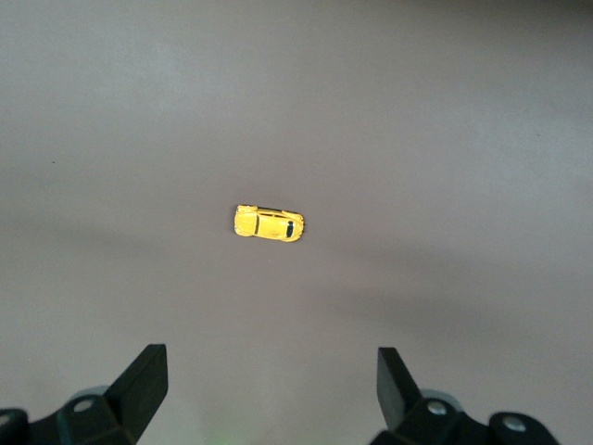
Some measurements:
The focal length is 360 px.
measured depth of the car at pixel (x=270, y=223): 0.54 m
pixel (x=316, y=95) observed depth: 0.53 m
pixel (x=459, y=302) range from camera: 0.60 m
pixel (x=432, y=186) depth value: 0.56 m
pixel (x=127, y=195) depth (from camera): 0.57 m
distance camera to pixel (x=311, y=261): 0.59 m
